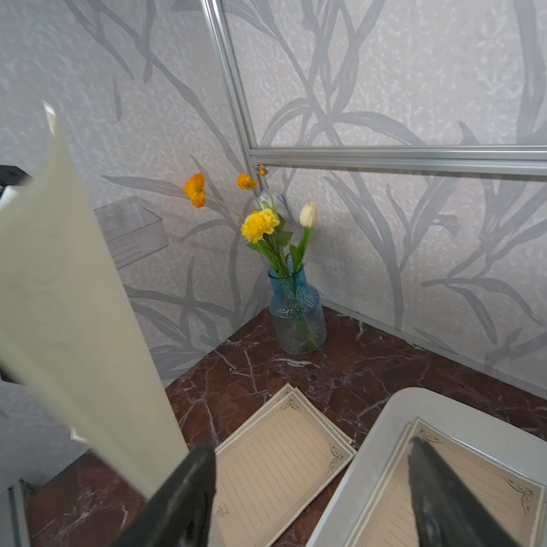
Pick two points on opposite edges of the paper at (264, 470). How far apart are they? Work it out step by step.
Physical size ≈ 18.6 cm
Opposite edges: (229, 437), (304, 507)
Apparent size = sqrt((304 - 229)^2 + (507 - 437)^2) = 103 px
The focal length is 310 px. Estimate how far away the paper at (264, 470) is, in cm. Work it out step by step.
Distance from the camera = focal length * physical size / apparent size = 310 * 18.6 / 103 = 56.0 cm
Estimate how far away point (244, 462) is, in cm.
55.0
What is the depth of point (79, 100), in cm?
54.3
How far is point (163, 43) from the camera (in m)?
0.611
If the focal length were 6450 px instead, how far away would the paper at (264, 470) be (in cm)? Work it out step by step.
Distance from the camera = focal length * physical size / apparent size = 6450 * 18.6 / 103 = 1164.8 cm
